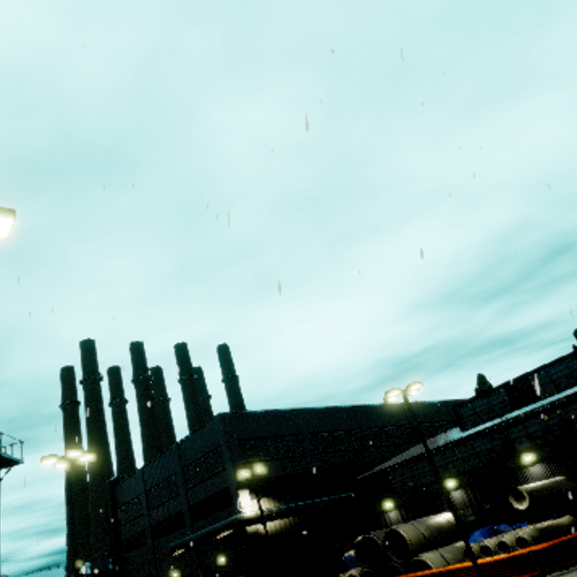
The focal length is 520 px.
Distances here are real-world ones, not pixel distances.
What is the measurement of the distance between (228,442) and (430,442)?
18.2m

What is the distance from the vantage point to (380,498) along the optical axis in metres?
42.6

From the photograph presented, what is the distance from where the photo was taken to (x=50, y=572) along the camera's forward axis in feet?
251

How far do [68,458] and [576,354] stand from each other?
31.4 metres

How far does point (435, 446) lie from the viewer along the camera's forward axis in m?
40.0

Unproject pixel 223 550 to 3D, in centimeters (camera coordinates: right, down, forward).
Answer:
(-553, 2077, 4157)

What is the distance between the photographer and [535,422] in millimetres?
34767

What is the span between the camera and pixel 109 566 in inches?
3016

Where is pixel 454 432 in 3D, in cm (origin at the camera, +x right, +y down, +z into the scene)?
(1341, 1202, 4612)

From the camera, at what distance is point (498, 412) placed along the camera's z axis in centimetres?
3966

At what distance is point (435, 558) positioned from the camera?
103 ft

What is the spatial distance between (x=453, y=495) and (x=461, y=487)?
917 mm

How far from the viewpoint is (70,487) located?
916 inches

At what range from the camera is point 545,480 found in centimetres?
3181

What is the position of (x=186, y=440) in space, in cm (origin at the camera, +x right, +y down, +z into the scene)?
(-974, 1394, 4716)
